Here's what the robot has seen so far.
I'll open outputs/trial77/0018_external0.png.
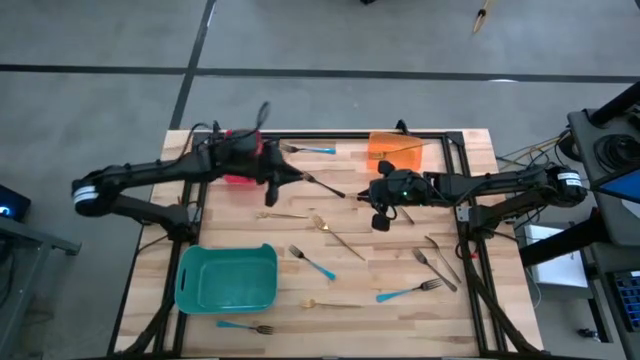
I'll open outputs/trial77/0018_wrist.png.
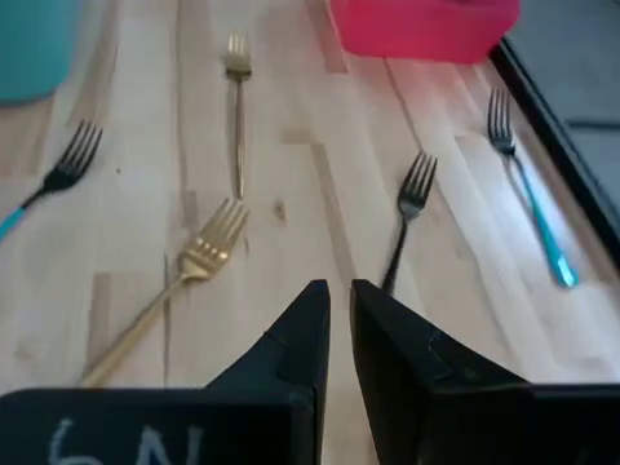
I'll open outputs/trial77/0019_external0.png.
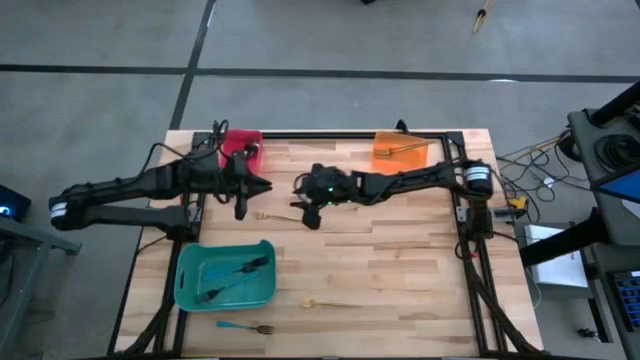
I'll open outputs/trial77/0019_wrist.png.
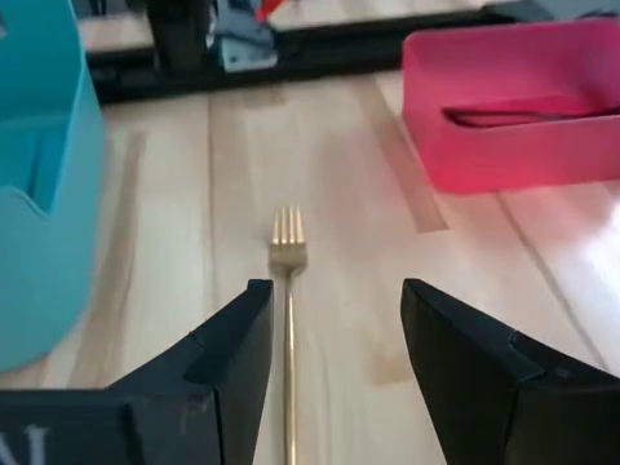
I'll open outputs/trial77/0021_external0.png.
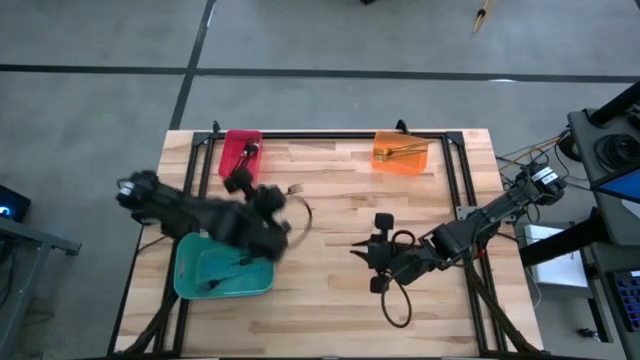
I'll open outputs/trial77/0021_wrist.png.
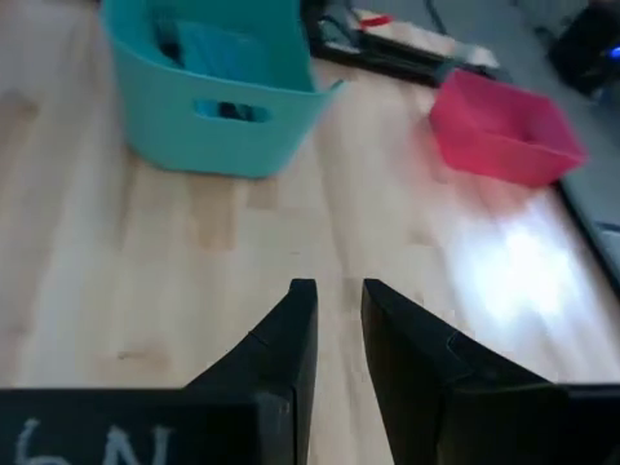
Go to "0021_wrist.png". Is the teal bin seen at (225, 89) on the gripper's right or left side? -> left
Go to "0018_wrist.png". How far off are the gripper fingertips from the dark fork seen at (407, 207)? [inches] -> 9.6
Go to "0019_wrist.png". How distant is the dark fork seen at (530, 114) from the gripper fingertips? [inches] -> 13.6
